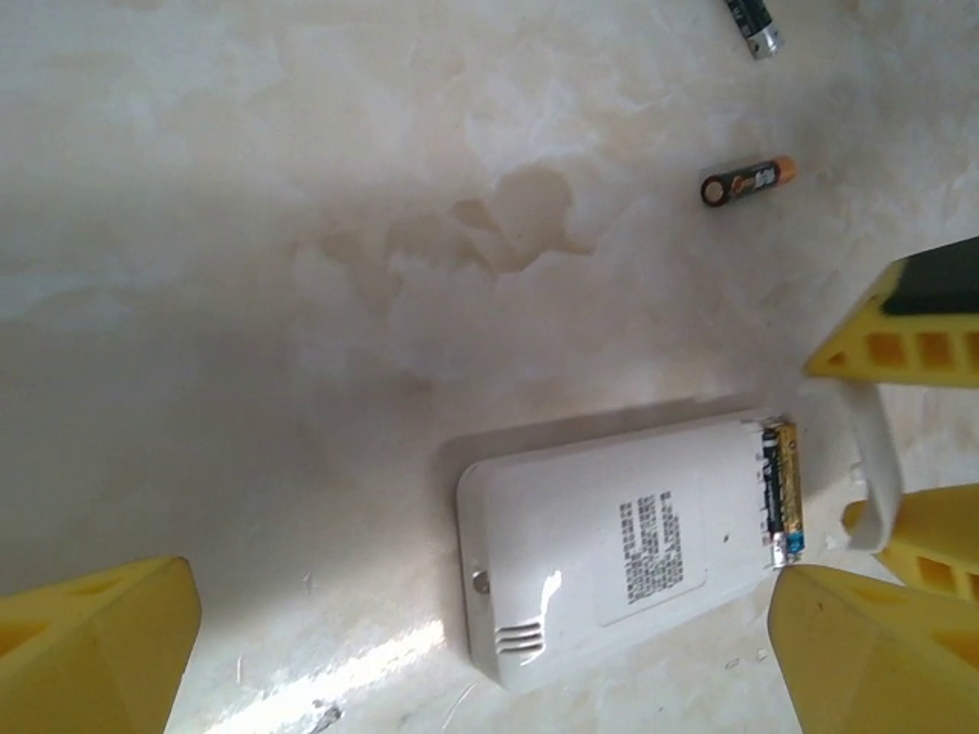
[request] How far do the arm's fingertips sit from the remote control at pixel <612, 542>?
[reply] The remote control at pixel <612, 542> is 6.3cm away.
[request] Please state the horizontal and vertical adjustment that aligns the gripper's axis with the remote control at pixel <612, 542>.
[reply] Move 3.2cm to the right and 3.1cm down.
